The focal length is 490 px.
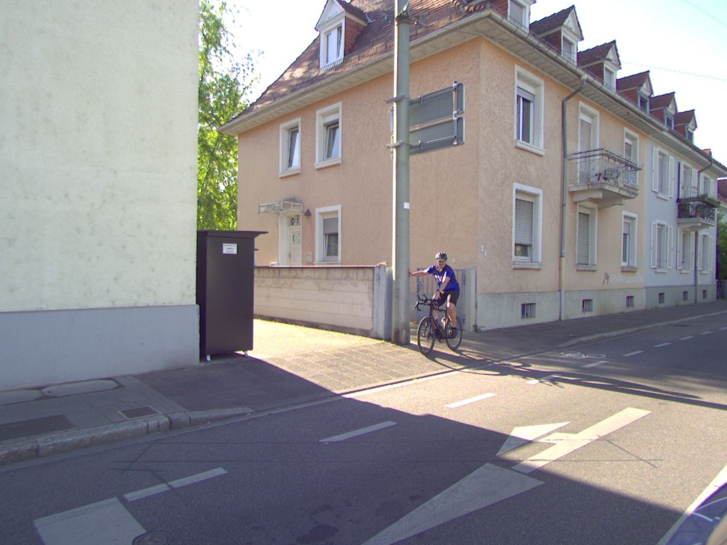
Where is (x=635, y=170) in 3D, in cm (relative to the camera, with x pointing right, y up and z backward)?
(1098, 398, -2086)

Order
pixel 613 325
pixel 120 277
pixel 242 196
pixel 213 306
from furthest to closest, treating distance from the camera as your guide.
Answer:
1. pixel 242 196
2. pixel 613 325
3. pixel 213 306
4. pixel 120 277

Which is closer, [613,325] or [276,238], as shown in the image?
[613,325]

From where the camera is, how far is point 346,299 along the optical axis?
10.8 metres

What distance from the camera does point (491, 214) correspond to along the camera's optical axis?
12.8m

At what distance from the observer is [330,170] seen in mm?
16332

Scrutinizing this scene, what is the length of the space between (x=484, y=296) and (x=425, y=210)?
280 cm

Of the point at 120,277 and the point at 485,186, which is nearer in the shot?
the point at 120,277

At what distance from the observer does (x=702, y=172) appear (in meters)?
27.2

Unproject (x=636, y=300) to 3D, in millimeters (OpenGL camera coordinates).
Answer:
(10924, -1076, -20696)

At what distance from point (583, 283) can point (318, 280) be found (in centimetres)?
995

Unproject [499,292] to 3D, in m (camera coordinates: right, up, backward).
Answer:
(3.51, -0.51, -13.04)

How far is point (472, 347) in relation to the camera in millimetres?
9841

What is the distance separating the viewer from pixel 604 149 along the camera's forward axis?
1540 cm

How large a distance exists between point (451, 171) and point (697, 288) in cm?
2072

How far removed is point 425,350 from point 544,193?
8085mm

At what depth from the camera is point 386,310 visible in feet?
32.8

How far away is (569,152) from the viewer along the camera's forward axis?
52.1 feet

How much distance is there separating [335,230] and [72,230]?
1107cm

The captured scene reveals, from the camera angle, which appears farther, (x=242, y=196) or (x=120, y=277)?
(x=242, y=196)

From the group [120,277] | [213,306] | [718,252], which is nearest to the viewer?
[120,277]

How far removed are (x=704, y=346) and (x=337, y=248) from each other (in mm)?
9993

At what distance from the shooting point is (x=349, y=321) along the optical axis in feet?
35.2
